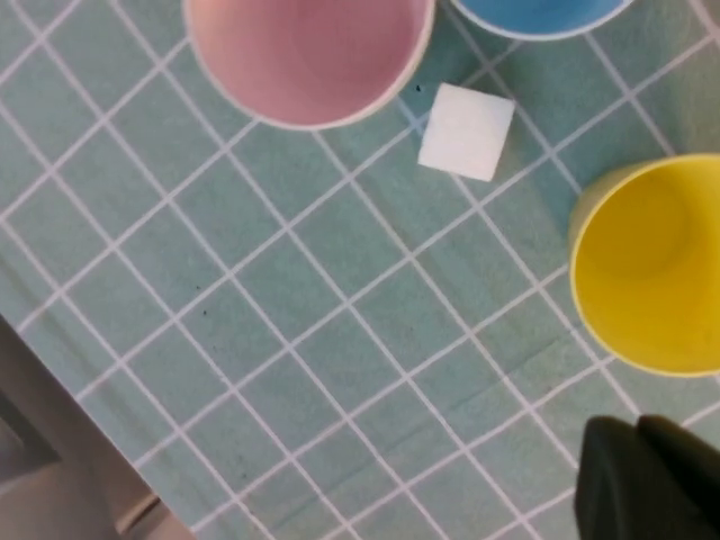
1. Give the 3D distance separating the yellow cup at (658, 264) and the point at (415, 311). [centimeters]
10.6
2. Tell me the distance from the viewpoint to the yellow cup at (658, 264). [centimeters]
29.4
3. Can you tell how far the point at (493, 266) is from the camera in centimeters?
30.0
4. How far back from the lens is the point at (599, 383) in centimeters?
30.6
